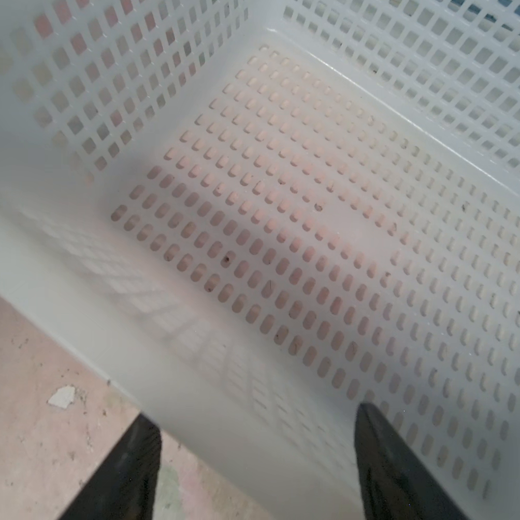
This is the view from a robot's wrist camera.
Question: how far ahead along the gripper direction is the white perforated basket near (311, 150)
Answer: I'd say 17.6 cm.

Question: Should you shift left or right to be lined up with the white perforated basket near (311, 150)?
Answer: For the white perforated basket near (311, 150), it's right.

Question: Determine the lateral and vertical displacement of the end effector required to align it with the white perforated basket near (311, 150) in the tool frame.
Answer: The gripper should go 4.4 cm right and 2.1 cm up.

